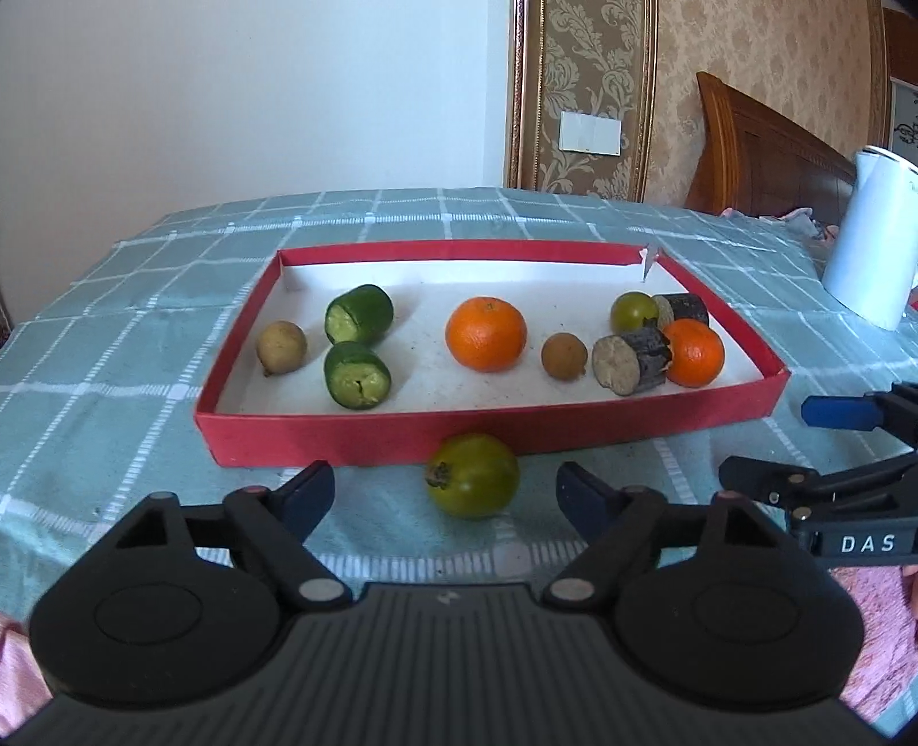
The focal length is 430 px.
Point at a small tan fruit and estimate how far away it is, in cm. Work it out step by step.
Pixel: (281, 343)
Edge pixels: (276, 321), (286, 372)
Apparent size = √((286 - 276)² + (372 - 321)²) = 52 px
Actual size ≈ 2.8 cm
Depth = focal length · actual size / apparent size = 430 · 2.8 / 52 = 23.2 cm
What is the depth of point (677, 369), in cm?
22.2
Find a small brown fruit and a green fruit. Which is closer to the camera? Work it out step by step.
Small brown fruit: at (566, 356), depth ≈ 22.2 cm
Green fruit: at (473, 475), depth ≈ 14.5 cm
Comparison: 14.5 < 22.2
Closer to the camera: green fruit
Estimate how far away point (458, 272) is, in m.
0.322
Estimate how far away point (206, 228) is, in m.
0.469
